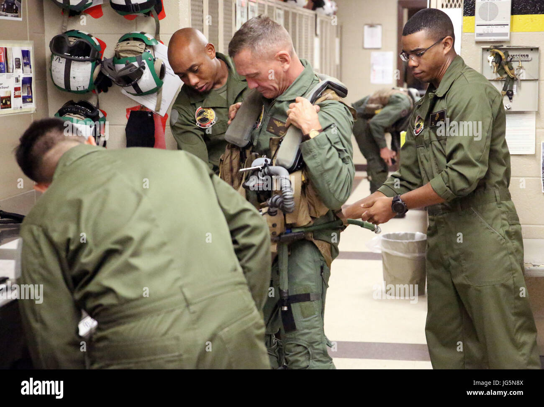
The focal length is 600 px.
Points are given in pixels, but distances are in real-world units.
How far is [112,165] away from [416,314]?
3.03 meters

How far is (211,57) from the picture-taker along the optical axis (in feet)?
9.49

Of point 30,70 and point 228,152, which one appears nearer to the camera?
point 228,152

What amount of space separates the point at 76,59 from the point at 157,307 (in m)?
2.19

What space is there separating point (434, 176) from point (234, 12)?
8.05 feet

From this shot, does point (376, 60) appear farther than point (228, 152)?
Yes

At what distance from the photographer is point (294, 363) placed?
2137 mm

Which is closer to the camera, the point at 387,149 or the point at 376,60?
the point at 387,149

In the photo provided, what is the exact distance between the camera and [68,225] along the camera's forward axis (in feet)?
4.41

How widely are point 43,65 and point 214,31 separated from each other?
1139 mm

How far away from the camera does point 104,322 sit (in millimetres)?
1390

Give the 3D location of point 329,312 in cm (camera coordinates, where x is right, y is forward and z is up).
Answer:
(39, 407, -75)

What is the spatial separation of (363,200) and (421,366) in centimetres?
108

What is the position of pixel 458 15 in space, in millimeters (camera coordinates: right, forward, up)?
(945, 3031, 957)

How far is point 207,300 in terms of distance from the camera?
144 centimetres

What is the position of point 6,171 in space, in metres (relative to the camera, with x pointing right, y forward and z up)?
(-1.44, 3.22, 0.17)

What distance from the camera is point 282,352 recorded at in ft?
7.88

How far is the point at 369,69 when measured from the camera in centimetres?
1000

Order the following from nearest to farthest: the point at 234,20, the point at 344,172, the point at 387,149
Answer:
the point at 344,172, the point at 234,20, the point at 387,149

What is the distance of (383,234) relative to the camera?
4559mm

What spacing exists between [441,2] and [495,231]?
1268 mm

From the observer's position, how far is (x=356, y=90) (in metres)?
10.1

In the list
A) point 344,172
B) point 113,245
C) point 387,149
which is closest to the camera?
point 113,245
